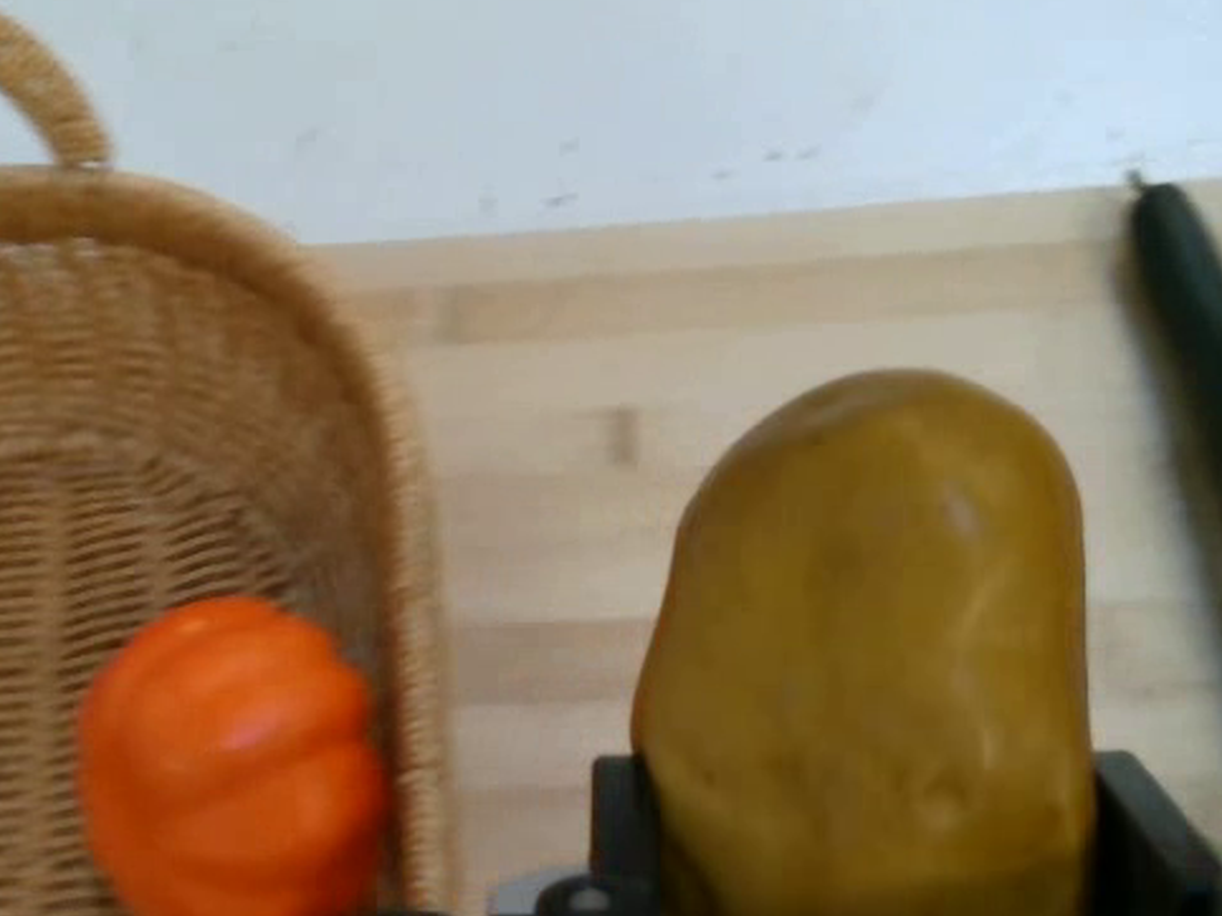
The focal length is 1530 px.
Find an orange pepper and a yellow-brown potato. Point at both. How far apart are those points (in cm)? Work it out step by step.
Orange pepper: pixel (234, 788), depth ≈ 32.5 cm
Yellow-brown potato: pixel (864, 732), depth ≈ 15.9 cm
Gap in the image plane ≈ 10.7 cm
Depth gap = 32.5 − 15.9 = 16.6 cm
Total distance = √(gap in the image plane² + depth gap²) = √(10.7² + 16.6²) = 19.7 cm
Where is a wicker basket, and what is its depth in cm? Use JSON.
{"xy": [127, 390], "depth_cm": 45.3}
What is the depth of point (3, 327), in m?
0.450
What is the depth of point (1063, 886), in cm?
16.2
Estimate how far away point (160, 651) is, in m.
0.345
